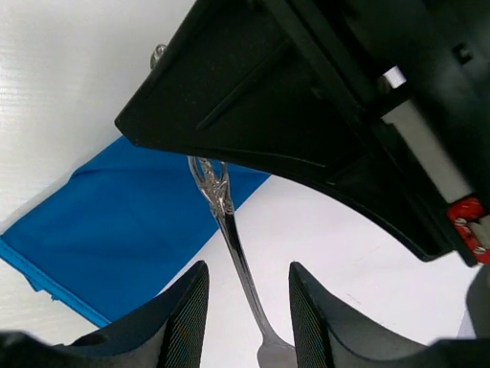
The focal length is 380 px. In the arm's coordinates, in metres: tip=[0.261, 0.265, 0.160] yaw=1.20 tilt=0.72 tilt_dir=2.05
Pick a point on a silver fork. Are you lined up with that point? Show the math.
Silver fork: pixel (214, 191)
Spot straight below the gripper: (153, 190)
Offset right in the image: about -0.003 m
Offset up in the image: about 0.026 m
Image right, in the arm's axes = (cos(yaw), sin(yaw)) = (cos(1.20), sin(1.20)) = (0.362, 0.932)
Image up, in the arm's axes = (-sin(yaw), cos(yaw)) = (-0.932, 0.362)
Move = offset right * image right + offset up * image up = -0.003 * (0.362, 0.932) + 0.026 * (-0.932, 0.362) = (-0.025, 0.007) m
Goal = tip + move = (0.261, 0.265) + (-0.025, 0.007) = (0.236, 0.272) m
Length of the move = sqrt((-0.025)^2 + 0.007^2) = 0.026 m
Lined up (within 0.02 m)? 0.026 >= 0.02, so no
